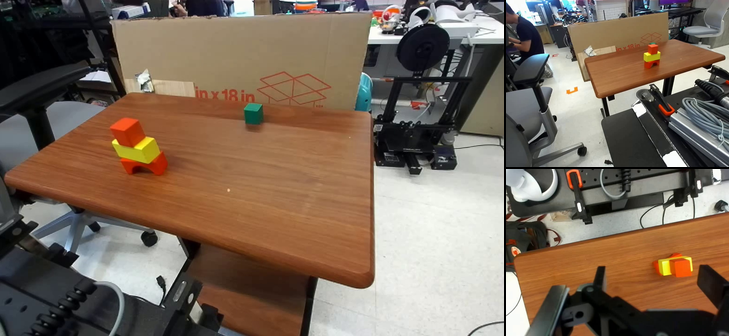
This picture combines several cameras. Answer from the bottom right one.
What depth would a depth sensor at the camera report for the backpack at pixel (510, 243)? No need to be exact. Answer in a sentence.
In this image, the depth of the backpack at pixel (510, 243) is roughly 94 cm.
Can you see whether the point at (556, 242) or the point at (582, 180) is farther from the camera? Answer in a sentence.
Out of the point at (556, 242) and the point at (582, 180), the one further from the camera is the point at (556, 242).
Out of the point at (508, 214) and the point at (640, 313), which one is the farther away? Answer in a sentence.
Comparing the point at (508, 214) with the point at (640, 313), the object at greater depth is the point at (508, 214).
